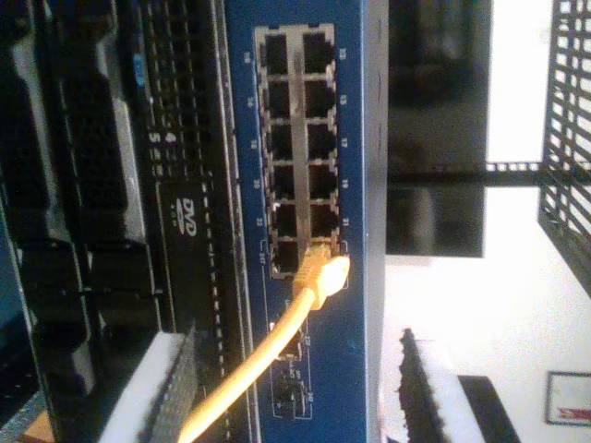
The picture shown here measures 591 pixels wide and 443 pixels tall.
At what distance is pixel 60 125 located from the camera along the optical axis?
18.5cm

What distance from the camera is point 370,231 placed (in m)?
0.218

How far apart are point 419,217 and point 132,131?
2.630m

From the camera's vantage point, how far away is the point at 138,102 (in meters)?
0.181

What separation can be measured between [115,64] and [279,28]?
0.052 m

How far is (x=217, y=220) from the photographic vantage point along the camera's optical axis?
19.2cm

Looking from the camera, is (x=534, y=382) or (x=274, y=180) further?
(x=534, y=382)

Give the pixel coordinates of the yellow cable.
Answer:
[276, 341]

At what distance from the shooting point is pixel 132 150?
0.185 metres

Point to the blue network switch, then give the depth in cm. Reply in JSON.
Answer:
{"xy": [365, 138], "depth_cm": 18.7}

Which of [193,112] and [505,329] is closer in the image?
[193,112]

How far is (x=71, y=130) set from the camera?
0.185 metres

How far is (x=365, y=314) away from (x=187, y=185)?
3.11 inches

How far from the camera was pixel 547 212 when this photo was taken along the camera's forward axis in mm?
570

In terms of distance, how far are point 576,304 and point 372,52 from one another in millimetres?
3066

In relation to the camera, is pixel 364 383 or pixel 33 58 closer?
pixel 33 58

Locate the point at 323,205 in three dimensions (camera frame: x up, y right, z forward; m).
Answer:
(0.005, 0.007, 0.197)

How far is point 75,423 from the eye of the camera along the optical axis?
0.225 metres

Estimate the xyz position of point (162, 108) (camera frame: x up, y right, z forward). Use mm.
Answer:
(36, -45, 181)
